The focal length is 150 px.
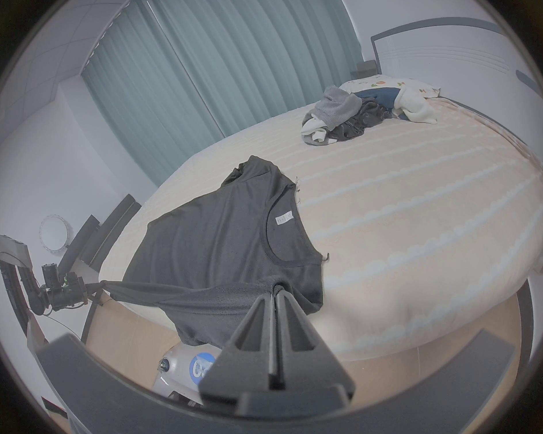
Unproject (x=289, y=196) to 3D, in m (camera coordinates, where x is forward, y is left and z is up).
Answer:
(0.305, -0.038, 0.043)

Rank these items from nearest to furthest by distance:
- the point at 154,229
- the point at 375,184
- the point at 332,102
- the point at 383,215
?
1. the point at 383,215
2. the point at 375,184
3. the point at 332,102
4. the point at 154,229

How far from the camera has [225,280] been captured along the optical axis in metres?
0.223

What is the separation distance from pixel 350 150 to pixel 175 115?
6.606ft

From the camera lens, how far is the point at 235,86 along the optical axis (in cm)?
119.0

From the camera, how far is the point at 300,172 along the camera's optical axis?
0.356 metres

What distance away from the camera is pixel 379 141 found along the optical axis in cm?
32.0

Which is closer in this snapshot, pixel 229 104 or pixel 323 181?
pixel 323 181

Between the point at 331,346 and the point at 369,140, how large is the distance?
46.7cm

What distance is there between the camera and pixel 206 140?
5.335 feet

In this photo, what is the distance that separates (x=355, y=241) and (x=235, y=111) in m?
1.747

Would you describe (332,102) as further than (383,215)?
Yes

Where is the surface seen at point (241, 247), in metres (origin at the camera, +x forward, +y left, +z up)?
(0.258, 0.053, -0.053)

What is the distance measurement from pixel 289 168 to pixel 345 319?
0.353m

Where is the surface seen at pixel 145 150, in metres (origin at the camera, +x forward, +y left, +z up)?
(1.702, 1.885, 1.001)

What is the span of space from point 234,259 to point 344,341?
0.197 meters

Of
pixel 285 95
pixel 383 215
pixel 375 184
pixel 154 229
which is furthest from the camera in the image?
pixel 285 95

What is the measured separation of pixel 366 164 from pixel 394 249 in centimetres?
20.8

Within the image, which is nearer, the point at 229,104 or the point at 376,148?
the point at 376,148

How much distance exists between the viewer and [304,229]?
0.774 ft

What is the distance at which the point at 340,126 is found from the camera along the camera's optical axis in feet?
1.190

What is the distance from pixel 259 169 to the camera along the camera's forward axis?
16.96 inches

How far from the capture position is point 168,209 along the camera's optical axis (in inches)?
22.65
